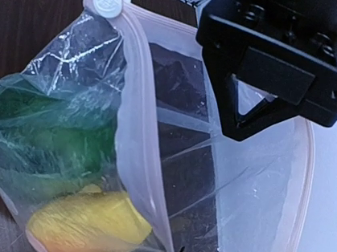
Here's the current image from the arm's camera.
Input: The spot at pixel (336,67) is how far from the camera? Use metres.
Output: Estimated at 0.079 metres.
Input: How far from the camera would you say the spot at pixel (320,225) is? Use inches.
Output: Roughly 18.9 inches from the viewpoint.
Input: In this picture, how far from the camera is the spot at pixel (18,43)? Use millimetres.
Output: I'd say 385 millimetres.
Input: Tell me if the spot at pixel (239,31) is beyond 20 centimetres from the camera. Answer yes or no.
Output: no
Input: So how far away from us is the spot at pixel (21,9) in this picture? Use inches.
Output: It's roughly 15.5 inches from the lens.
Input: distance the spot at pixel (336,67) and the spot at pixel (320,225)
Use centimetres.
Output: roughly 52.7 centimetres
